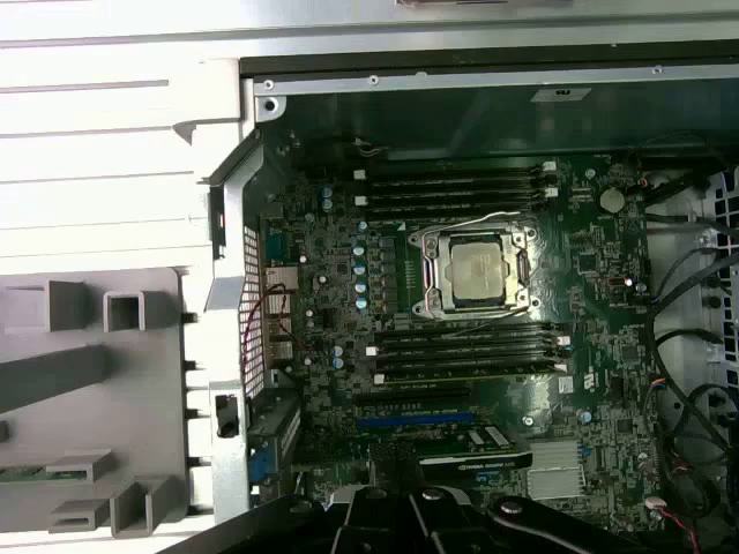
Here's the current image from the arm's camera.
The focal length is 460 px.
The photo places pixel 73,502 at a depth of 18.8 cm.
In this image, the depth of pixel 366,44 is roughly 21.4 cm.
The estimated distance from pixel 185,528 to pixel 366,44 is 22.9 cm.
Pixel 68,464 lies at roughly 18.9 cm from the camera.
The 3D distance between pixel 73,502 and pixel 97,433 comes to 2.9 cm.
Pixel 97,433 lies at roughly 19.2 cm from the camera.
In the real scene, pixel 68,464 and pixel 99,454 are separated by 1.3 cm, point to point.
